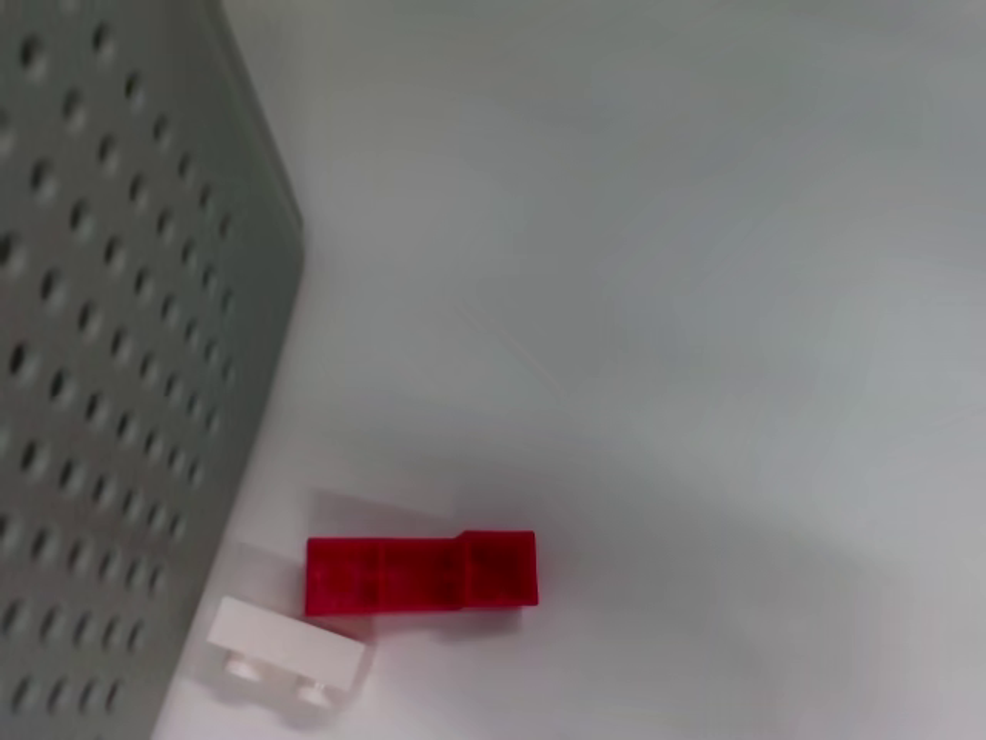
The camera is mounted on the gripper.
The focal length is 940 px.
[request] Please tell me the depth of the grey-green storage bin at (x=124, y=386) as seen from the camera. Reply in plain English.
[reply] Roughly 14.3cm from the viewpoint.
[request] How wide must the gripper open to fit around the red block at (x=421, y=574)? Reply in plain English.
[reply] 1.5cm
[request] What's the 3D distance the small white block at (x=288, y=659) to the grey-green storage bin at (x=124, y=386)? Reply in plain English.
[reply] Around 7.1cm.
